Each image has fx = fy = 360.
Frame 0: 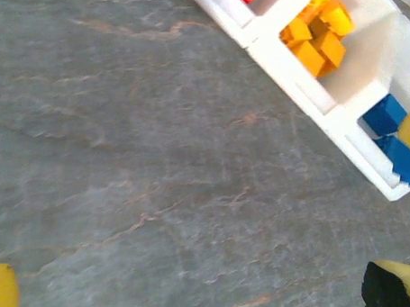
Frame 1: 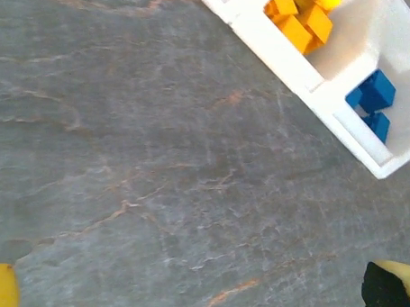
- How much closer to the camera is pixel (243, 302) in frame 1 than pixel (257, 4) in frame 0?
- 9.9 centimetres.
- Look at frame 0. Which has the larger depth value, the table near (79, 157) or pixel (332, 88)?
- Pixel (332, 88).
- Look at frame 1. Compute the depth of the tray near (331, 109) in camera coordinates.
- 36.2 centimetres.
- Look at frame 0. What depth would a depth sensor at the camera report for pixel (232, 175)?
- 32.8 centimetres.
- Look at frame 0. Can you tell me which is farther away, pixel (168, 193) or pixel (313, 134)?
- Pixel (313, 134).
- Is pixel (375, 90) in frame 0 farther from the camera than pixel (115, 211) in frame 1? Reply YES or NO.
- YES.
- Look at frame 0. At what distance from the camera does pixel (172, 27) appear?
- 33.4 centimetres.
